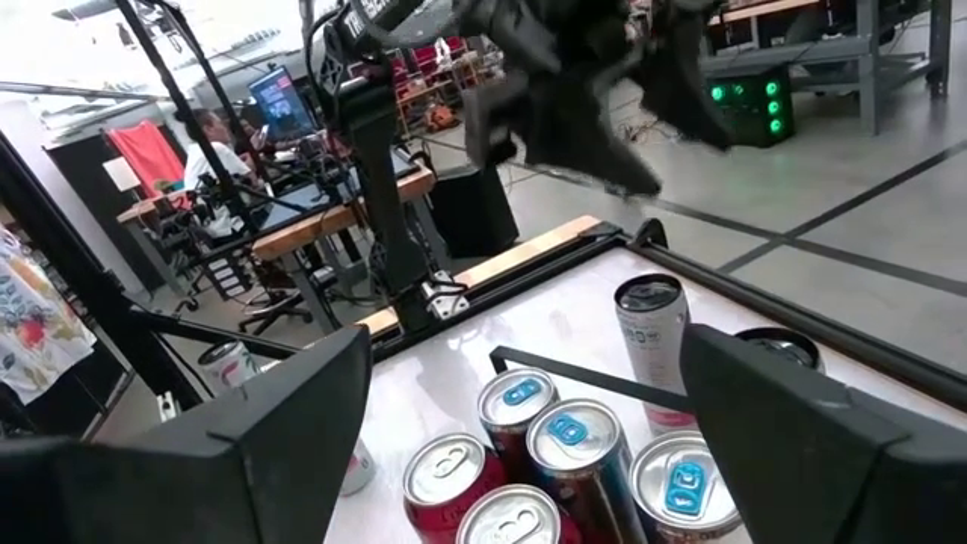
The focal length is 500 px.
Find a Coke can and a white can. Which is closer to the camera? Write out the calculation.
Coke can: pixel (519, 393), depth ≈ 31.1 cm
White can: pixel (227, 363), depth ≈ 61.4 cm
Compare the depths: 31.1 < 61.4
Closer: Coke can
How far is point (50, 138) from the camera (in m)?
4.079
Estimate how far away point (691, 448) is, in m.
0.234
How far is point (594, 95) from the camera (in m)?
0.263
